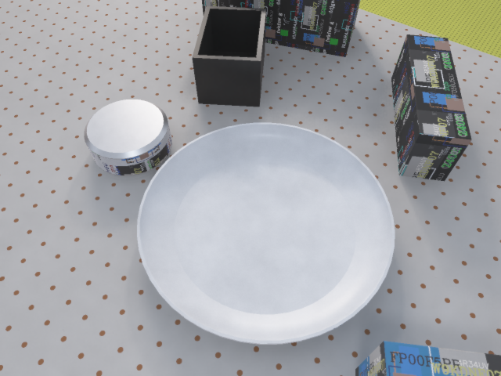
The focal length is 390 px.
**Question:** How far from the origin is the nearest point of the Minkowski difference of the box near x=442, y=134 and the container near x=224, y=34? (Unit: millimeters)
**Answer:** 157

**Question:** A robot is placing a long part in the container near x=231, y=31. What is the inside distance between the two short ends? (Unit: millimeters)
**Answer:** 94

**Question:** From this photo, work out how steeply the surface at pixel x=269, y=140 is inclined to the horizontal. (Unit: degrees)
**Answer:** 32

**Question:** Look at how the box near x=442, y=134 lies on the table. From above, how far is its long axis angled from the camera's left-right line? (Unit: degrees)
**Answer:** 81

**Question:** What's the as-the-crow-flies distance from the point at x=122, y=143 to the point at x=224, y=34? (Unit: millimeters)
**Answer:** 216

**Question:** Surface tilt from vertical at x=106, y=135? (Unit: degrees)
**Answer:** 90

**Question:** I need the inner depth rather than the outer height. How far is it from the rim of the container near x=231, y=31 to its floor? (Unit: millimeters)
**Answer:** 59

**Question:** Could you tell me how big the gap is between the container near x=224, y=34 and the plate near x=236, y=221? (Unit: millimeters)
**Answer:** 51

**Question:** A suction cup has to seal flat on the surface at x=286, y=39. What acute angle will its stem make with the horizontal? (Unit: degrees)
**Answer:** 0

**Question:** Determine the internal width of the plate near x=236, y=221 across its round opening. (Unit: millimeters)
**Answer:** 221

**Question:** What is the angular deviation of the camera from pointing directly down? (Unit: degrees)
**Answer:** 36

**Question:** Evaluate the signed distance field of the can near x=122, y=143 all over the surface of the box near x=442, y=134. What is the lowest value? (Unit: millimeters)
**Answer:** 241

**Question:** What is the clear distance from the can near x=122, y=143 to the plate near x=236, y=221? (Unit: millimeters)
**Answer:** 17

